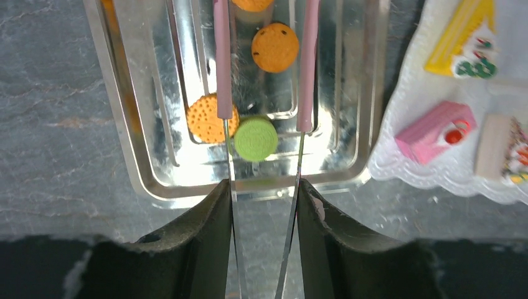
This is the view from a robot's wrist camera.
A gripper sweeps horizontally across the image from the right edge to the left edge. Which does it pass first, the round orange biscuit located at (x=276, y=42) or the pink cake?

the pink cake

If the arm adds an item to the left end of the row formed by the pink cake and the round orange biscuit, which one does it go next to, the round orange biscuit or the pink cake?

the round orange biscuit

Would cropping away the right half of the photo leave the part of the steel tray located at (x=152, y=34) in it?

yes

